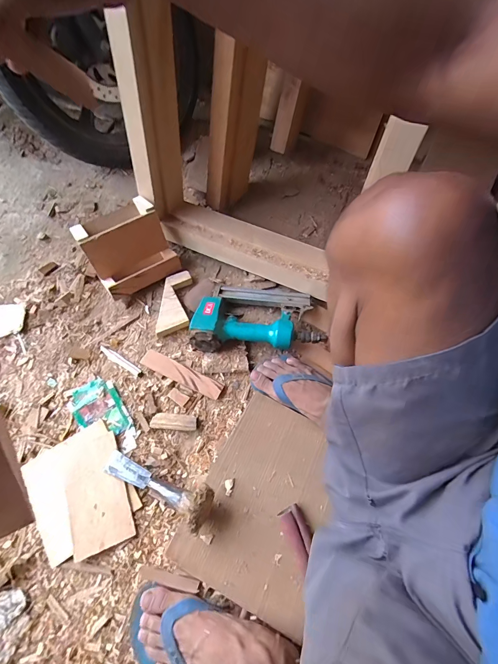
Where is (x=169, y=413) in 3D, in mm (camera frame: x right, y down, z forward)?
(-146, 148, 579)

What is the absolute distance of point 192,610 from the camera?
1.372 ft

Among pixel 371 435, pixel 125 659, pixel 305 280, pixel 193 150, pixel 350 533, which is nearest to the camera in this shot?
pixel 371 435

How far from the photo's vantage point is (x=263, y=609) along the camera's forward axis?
43.1cm

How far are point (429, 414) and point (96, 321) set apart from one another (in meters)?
0.645

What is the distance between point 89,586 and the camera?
467mm

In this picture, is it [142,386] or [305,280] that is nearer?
[142,386]

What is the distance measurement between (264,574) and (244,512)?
82 millimetres

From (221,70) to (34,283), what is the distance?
0.604m

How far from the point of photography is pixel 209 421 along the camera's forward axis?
57.8 centimetres

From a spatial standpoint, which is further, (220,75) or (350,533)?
(220,75)

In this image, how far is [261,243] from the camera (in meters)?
0.710

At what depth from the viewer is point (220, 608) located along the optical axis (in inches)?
17.54

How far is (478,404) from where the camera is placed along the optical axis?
11.03 inches

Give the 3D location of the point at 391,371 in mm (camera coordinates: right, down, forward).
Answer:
(122, 34, 270)

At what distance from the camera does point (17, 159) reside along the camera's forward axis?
3.017 ft

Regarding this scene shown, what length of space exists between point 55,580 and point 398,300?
60.4cm

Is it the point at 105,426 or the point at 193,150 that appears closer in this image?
the point at 105,426

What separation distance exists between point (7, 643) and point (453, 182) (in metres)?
0.734

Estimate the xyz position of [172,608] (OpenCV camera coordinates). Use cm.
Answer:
(-10.2, 36.6, 41.9)

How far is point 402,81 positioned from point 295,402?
0.438m

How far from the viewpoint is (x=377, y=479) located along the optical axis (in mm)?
356

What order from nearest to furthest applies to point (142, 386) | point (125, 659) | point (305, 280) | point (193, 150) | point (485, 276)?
point (485, 276), point (125, 659), point (142, 386), point (305, 280), point (193, 150)
